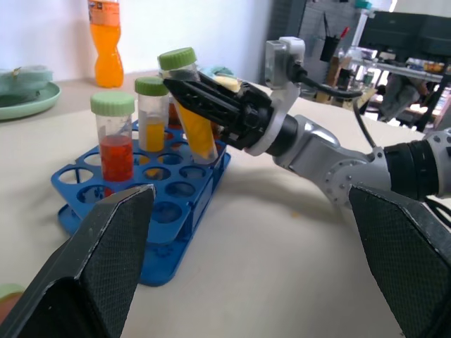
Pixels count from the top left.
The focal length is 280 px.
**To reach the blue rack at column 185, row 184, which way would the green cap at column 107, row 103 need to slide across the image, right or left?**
Right

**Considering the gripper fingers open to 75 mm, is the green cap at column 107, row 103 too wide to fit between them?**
Nope

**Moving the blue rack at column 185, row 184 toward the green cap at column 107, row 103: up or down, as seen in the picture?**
Up

